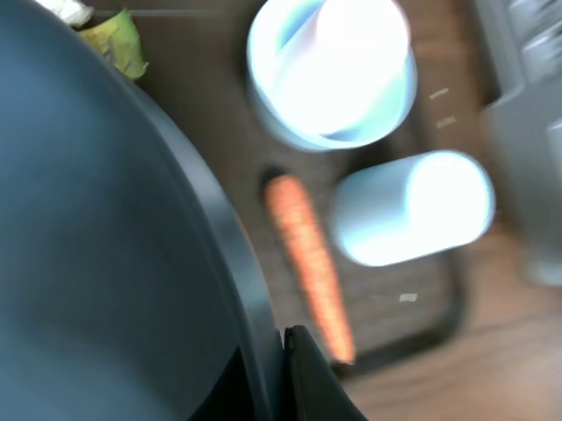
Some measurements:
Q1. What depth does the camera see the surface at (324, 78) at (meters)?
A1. About 0.228 m.

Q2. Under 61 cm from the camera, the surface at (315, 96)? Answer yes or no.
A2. Yes.

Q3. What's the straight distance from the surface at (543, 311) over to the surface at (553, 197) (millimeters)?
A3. About 105 mm.

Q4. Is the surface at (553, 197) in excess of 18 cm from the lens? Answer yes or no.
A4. Yes.

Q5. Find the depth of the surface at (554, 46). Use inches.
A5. About 11.8 in.

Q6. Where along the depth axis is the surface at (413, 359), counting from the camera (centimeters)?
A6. About 29.2 cm.

